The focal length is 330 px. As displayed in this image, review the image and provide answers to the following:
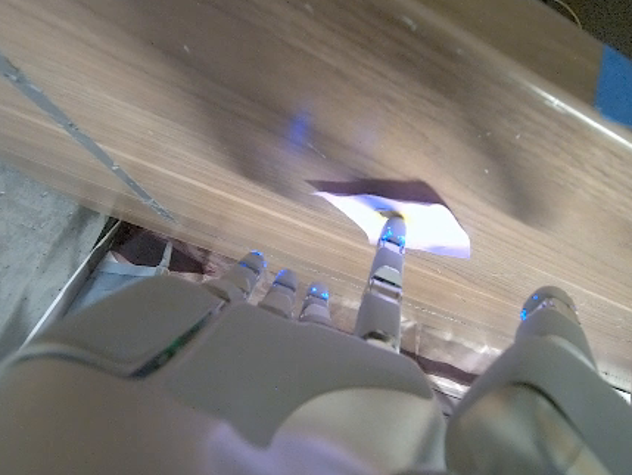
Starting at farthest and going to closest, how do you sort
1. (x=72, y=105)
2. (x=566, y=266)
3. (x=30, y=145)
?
(x=30, y=145) > (x=72, y=105) > (x=566, y=266)

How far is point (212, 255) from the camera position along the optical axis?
2.556 feet

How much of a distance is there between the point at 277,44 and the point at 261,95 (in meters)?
0.029

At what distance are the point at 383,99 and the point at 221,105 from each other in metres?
0.074

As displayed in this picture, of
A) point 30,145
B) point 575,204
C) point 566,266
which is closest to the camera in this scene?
point 575,204

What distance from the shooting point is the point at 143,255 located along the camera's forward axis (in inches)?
29.31

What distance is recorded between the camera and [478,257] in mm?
211

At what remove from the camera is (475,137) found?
105mm

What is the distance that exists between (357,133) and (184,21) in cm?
6.4

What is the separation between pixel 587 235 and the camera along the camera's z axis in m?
0.134

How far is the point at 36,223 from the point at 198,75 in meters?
0.668

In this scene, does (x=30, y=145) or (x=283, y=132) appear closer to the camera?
(x=283, y=132)

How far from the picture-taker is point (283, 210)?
26.4cm

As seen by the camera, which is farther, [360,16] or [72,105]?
[72,105]

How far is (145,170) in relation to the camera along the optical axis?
11.43 inches

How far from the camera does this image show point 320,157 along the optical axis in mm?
157

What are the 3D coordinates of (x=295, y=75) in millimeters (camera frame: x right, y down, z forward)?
(-6, -49, 111)

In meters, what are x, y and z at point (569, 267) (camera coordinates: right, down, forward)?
(0.149, 0.016, 0.175)

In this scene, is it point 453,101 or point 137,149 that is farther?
point 137,149

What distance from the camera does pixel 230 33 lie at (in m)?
0.104

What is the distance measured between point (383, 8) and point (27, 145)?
16.07 inches

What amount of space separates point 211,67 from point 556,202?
5.50 inches

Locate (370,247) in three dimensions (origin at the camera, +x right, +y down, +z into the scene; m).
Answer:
(0.048, 0.008, 0.277)
